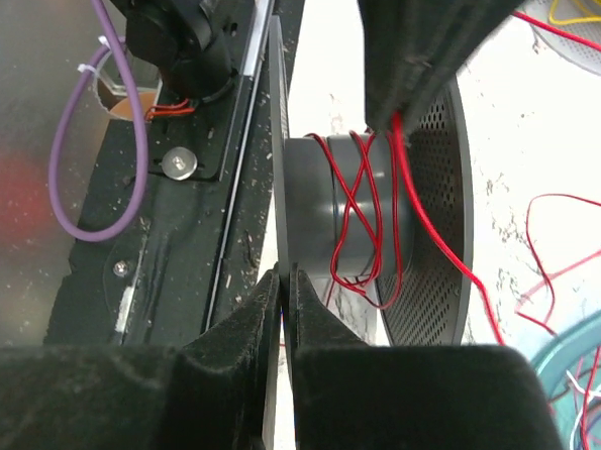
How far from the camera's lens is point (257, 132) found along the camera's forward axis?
0.372m

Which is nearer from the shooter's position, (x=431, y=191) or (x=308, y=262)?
(x=431, y=191)

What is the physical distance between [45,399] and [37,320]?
35.0cm

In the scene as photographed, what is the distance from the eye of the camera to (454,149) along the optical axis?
14.0 cm

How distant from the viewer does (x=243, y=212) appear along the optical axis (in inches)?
13.64

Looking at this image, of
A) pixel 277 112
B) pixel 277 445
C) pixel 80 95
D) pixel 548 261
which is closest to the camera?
pixel 277 112

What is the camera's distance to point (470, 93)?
1.182 ft

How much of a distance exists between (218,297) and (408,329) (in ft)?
0.607

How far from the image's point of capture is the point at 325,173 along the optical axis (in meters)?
0.187

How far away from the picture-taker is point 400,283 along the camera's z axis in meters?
0.197

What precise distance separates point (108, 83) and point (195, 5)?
0.172 meters

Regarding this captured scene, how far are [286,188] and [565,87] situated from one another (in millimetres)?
322

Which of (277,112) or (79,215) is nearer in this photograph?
(277,112)

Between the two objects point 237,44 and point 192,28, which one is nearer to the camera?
point 192,28

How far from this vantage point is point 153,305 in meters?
0.319

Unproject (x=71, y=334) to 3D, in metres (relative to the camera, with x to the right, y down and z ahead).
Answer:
(-0.182, 0.087, 0.313)

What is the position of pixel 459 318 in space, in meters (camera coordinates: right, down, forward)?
(0.057, 0.033, 0.141)

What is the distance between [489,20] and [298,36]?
34.2 cm

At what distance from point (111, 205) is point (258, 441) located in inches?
12.16

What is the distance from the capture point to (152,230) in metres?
0.335

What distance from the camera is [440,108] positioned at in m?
0.147

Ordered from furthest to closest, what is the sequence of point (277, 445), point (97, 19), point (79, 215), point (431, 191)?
point (97, 19)
point (79, 215)
point (277, 445)
point (431, 191)

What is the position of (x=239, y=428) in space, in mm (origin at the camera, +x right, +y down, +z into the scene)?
(-9, 32, 61)
